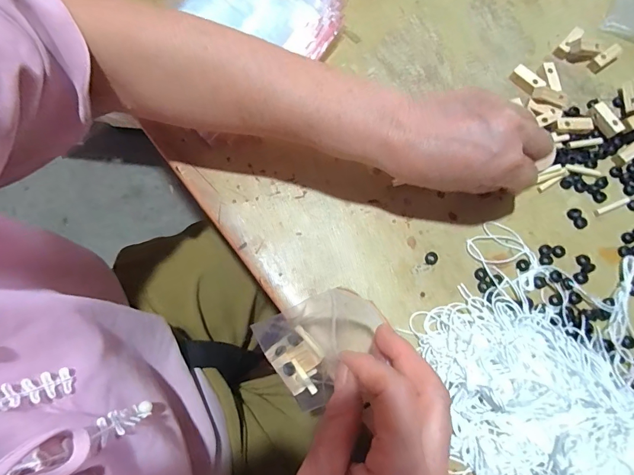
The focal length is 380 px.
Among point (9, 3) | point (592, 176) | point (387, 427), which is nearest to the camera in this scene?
point (387, 427)

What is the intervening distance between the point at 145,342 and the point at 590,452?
0.350 m

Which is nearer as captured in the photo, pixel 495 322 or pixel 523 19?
pixel 495 322

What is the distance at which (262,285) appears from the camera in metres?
0.304

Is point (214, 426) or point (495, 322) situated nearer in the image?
point (495, 322)

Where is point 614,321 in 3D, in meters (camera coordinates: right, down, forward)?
(0.230, 0.065, 0.293)

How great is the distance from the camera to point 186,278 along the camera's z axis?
1.414 ft

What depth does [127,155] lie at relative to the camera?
1.207 m

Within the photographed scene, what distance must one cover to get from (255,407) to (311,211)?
0.274m

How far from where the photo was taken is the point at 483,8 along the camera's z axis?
0.375 metres

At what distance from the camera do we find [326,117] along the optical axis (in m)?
0.247

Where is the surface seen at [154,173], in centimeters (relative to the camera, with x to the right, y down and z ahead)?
(-49.6, -19.4, 115.6)

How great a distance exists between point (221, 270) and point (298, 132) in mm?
230

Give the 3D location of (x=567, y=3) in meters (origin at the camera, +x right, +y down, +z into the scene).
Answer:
(0.247, -0.230, 0.373)

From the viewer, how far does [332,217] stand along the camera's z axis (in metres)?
0.319

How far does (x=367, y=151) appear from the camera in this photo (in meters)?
0.255

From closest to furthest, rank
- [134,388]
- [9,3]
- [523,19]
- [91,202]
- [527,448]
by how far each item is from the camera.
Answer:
[9,3] → [527,448] → [134,388] → [523,19] → [91,202]

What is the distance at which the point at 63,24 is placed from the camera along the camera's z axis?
223 mm

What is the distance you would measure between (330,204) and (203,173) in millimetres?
114

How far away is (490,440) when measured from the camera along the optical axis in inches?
10.50

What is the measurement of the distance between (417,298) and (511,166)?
0.120 m

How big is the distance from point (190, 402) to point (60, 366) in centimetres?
15.1

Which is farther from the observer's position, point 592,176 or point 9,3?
point 592,176
